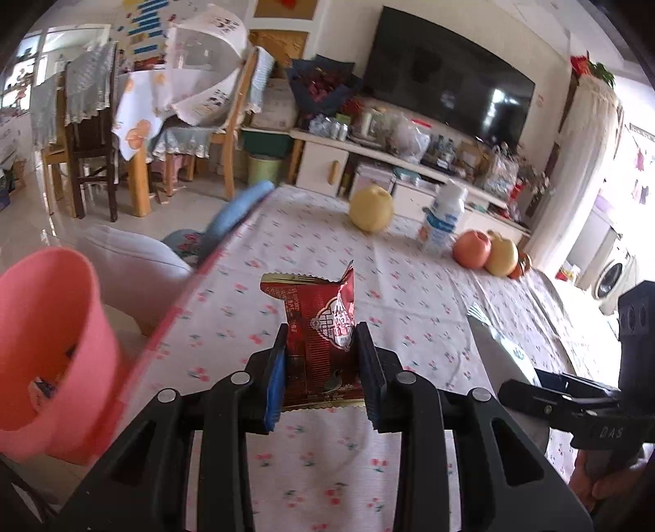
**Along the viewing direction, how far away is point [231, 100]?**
1011 millimetres

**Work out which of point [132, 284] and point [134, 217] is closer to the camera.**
Point [132, 284]

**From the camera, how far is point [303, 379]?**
99 millimetres

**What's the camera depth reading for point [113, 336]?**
175 millimetres

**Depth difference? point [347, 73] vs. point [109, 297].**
914 millimetres

